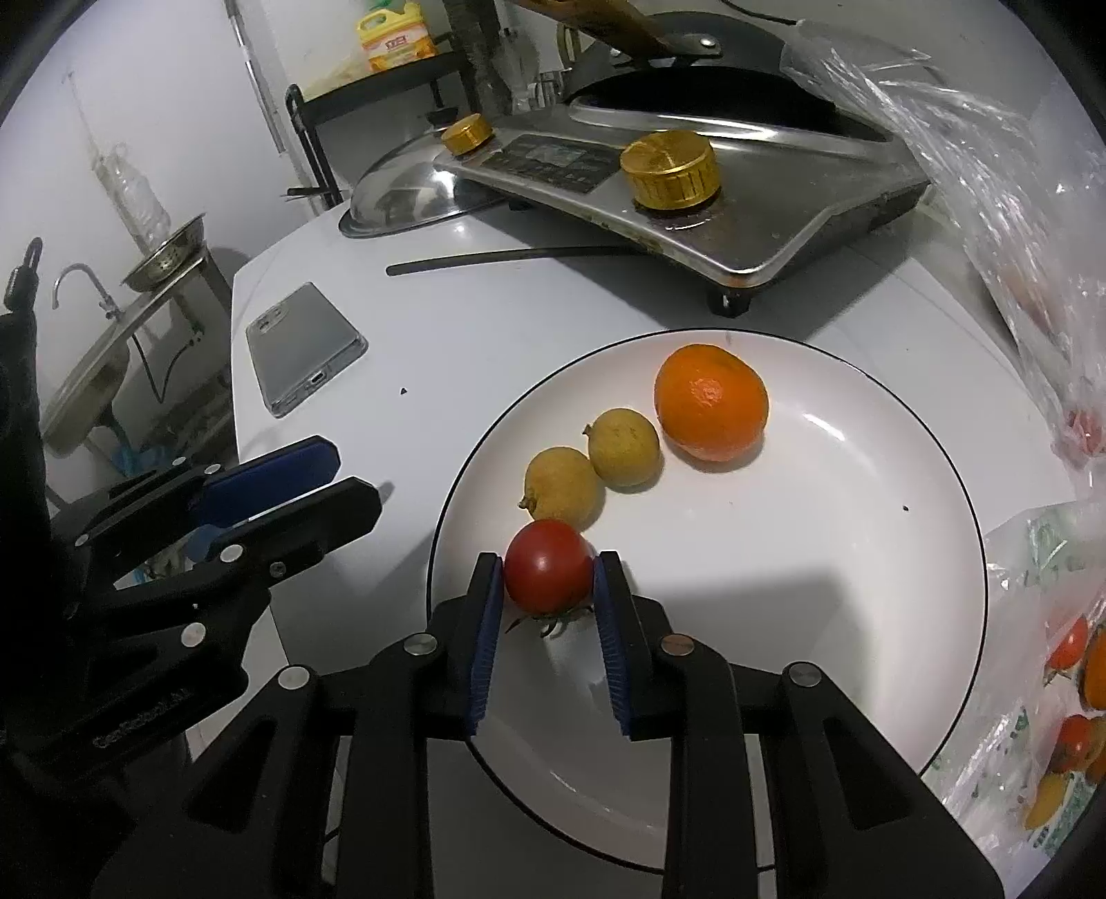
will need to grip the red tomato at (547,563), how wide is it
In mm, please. Approx. 24 mm.
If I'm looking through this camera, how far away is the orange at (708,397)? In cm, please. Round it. Approx. 12 cm.
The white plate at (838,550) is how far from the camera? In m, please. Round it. Approx. 0.12 m.
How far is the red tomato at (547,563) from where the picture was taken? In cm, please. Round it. Approx. 11 cm.
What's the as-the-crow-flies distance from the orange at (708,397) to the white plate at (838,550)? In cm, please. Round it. Approx. 7 cm.
